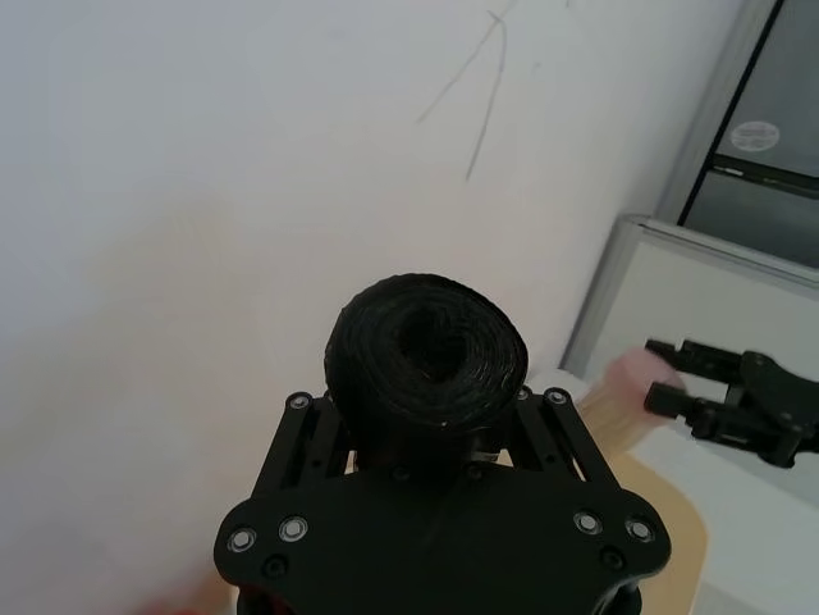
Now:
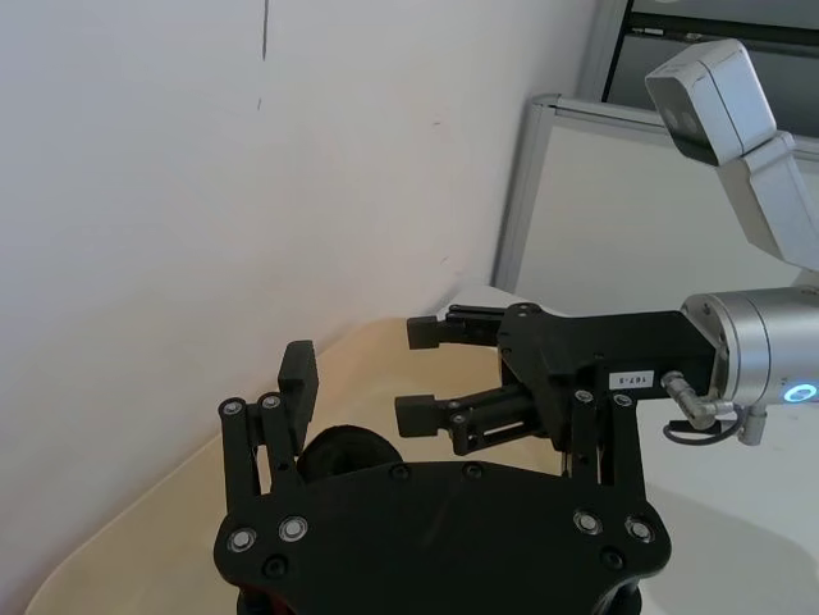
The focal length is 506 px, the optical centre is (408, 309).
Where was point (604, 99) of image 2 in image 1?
[681, 222]
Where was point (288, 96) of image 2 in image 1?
[473, 209]
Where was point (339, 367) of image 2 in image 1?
hidden
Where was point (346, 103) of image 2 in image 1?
[503, 215]
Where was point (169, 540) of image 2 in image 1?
hidden
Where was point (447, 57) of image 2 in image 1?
[572, 183]
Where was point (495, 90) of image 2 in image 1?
[598, 208]
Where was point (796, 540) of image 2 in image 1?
out of view
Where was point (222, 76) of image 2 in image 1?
[443, 194]
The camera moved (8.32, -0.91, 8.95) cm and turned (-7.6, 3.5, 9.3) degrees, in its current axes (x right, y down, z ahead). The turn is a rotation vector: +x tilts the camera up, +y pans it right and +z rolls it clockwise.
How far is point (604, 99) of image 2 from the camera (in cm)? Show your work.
Match in image 1: (681, 222)
Lens distortion: small
Corrected for the turn = (681, 222) rotated by (7.6, -3.5, -9.3) degrees = (629, 113)
Parallax in x = 629 − 604 = 25 px
Pixels from centre = 629 − 408 = 221 px
Depth = (focal length × move right − pixels from centre × move ahead) / parallax = (506 × 8.32 − 221 × 8.95) / 25 = (4209.92 − 1977.95) / 25 = 2231.97 / 25 = 89.3 cm
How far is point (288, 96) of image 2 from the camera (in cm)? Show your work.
Match in image 1: (473, 209)
Lens distortion: small
Corrected for the turn = (473, 209) rotated by (7.6, -3.5, -9.3) degrees = (421, 131)
Parallax in x = 421 − 288 = 133 px
Pixels from centre = 421 − 408 = 13 px
Depth = (focal length × move right − pixels from centre × move ahead) / parallax = (506 × 8.32 − 13 × 8.95) / 133 = (4209.92 − 116.35) / 133 = 4093.57 / 133 = 30.8 cm
